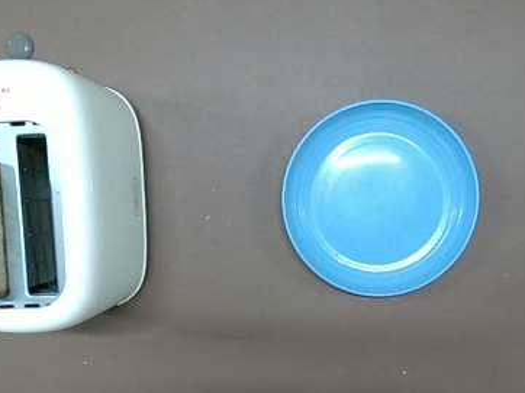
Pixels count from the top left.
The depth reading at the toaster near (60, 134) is 0.44 metres.
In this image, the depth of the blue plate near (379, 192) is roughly 0.58 metres.
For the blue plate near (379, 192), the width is 0.20 metres.
